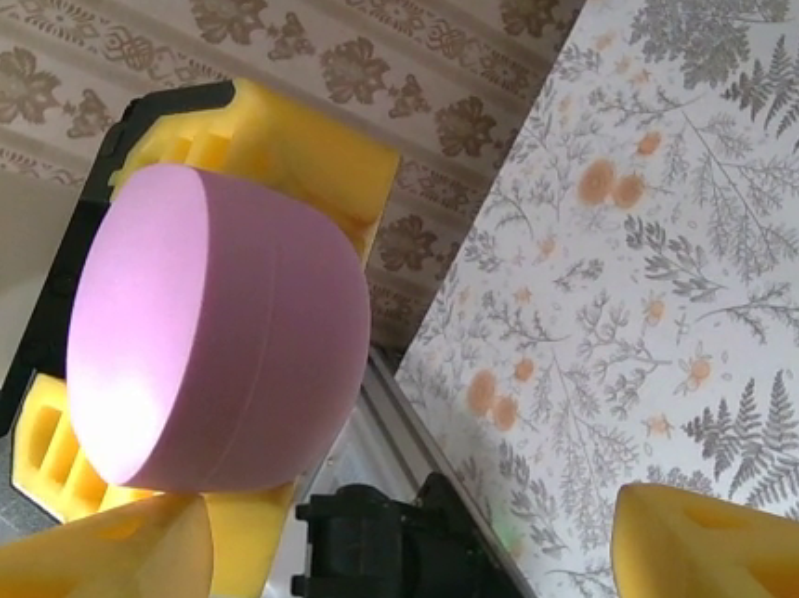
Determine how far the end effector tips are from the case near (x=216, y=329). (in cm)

3.7

